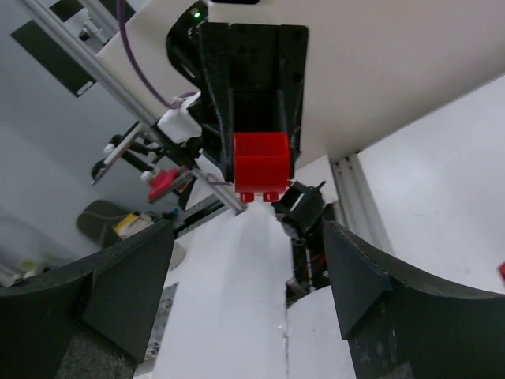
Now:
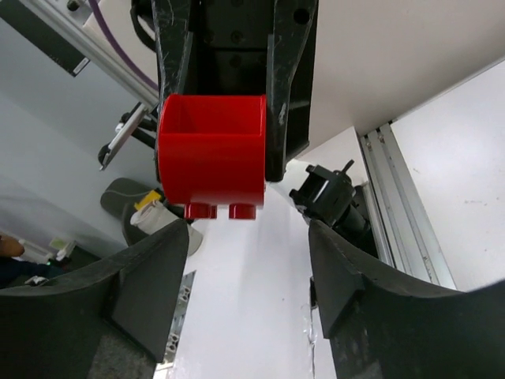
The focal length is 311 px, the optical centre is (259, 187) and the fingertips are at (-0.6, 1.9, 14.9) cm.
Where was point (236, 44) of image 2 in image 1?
[252, 89]
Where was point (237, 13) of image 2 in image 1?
[253, 68]
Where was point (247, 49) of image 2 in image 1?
[258, 91]
